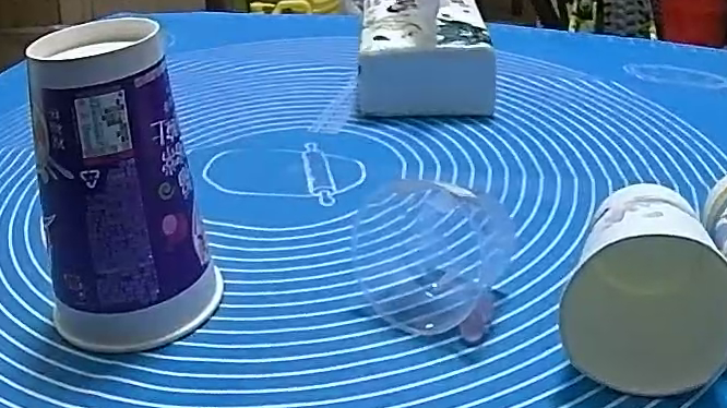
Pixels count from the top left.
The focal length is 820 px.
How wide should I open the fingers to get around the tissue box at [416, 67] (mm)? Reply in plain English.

Just about 89 mm.

